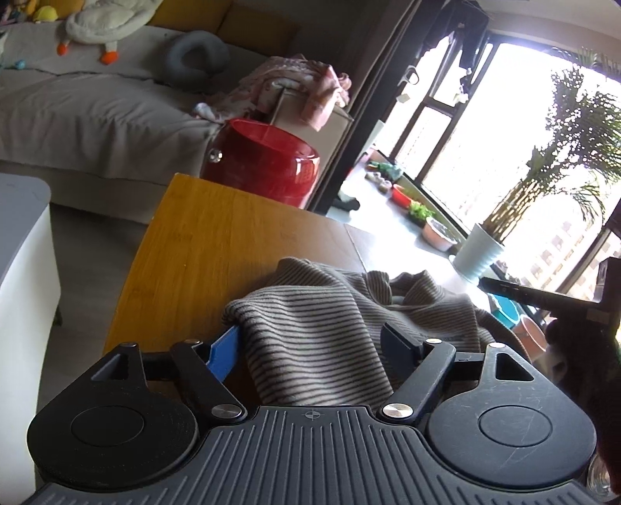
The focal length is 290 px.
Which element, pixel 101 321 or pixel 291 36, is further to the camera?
pixel 291 36

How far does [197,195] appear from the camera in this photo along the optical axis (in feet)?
1.123

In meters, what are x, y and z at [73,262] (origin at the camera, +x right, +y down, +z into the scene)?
(-0.754, 0.015, 0.695)

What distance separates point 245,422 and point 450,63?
3.833 meters

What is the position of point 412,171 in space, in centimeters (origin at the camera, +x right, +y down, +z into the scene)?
(120.2, -101.6, 322.0)

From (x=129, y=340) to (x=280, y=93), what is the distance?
2.684 feet

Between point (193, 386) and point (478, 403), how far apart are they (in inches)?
2.99

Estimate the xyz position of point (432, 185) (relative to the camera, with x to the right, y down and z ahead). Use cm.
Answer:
(131.9, -78.0, 292.6)

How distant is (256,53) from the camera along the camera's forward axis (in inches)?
46.41

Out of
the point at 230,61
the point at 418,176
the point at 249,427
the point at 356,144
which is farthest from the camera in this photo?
the point at 418,176

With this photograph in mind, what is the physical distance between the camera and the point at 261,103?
0.810 meters

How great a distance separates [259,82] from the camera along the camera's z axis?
0.789 meters

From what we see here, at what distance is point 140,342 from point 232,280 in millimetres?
108

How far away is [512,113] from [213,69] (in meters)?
2.517

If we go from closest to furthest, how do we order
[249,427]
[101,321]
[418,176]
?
1. [249,427]
2. [101,321]
3. [418,176]

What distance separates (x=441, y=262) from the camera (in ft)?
1.768

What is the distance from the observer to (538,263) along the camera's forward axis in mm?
1704

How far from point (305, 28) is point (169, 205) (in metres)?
1.511

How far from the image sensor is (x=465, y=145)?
8.265 feet

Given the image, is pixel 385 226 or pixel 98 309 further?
pixel 385 226

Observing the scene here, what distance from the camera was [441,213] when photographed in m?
2.613

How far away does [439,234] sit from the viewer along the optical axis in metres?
2.220

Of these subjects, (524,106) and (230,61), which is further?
(524,106)
